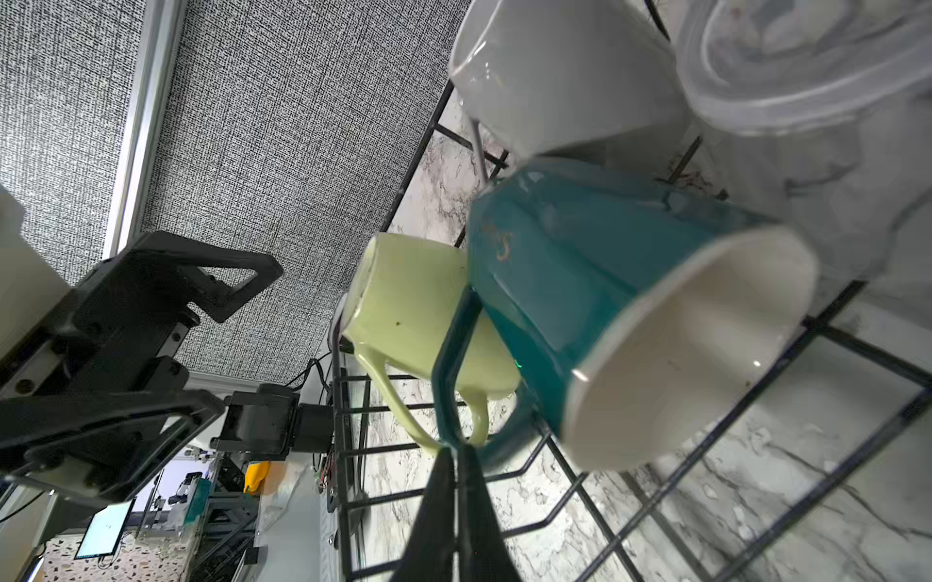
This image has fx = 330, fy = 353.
1. how far r the fingers from the pale yellow-green mug located at (409, 282)
a. 2 centimeters b. 8 centimeters c. 4 centimeters d. 6 centimeters
b
2. Which horizontal and vertical shift centers the end effector on the dark teal mug located at (619, 261)?
a. 4 centimeters right, 6 centimeters up b. 4 centimeters right, 6 centimeters down c. 4 centimeters left, 6 centimeters down d. 4 centimeters left, 6 centimeters up
a
